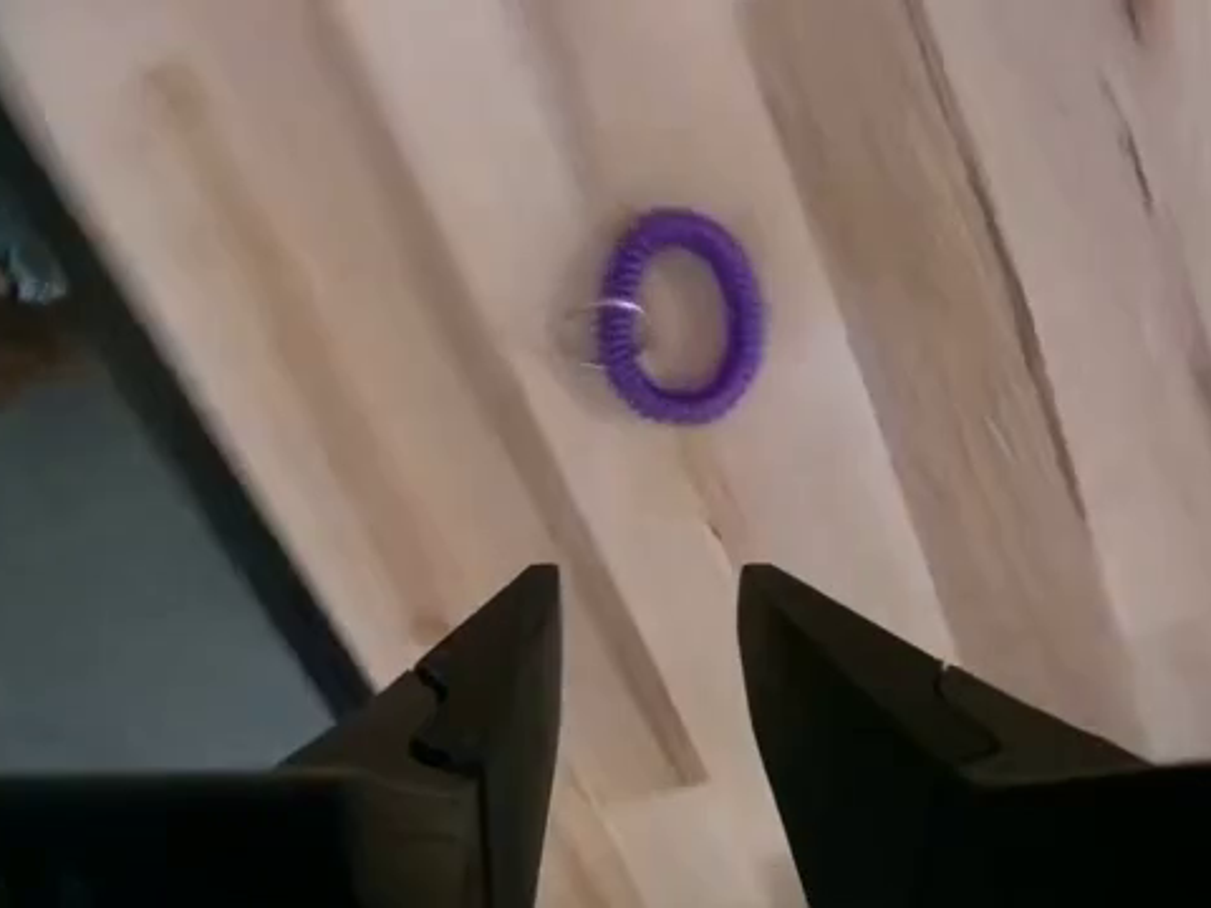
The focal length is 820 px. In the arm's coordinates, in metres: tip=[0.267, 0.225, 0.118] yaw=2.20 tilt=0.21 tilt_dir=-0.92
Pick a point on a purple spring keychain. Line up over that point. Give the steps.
Purple spring keychain: at (667, 228)
Going straight down, the gripper lands at: (718, 368)
Error right in the picture ≈ -0.016 m
Error up in the picture ≈ 0.036 m
Picture right, in the arm's axes = (cos(yaw), sin(yaw)) = (cos(2.20), sin(2.20)) = (-0.589, 0.808)
Picture up, in the arm's axes = (-sin(yaw), cos(yaw)) = (-0.808, -0.589)
Move = error right · picture right + error up · picture up = -0.016 · (-0.589, 0.808) + 0.036 · (-0.808, -0.589) = (-0.020, -0.034) m
New position = tip + move = (0.267, 0.225) + (-0.020, -0.034) = (0.247, 0.191) m
Distance to move = √((-0.020)² + (-0.034)²) = 0.039 m
Lined up before the move (within 0.02 m)? 0.039 ≥ 0.02, so no
